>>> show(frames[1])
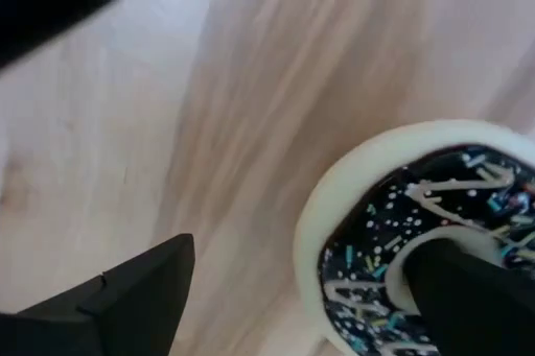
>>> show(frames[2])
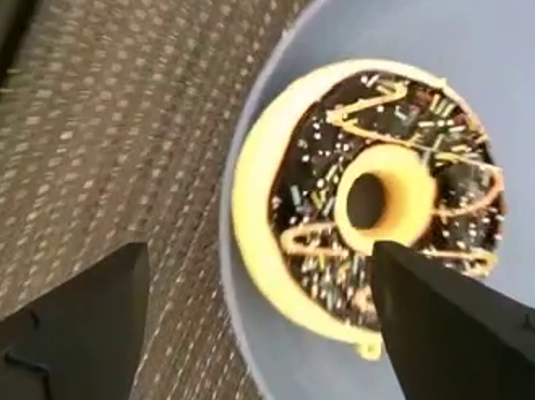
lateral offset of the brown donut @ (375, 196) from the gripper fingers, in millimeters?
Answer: Approximately 36 mm right.
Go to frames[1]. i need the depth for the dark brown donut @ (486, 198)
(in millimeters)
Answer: 82 mm.
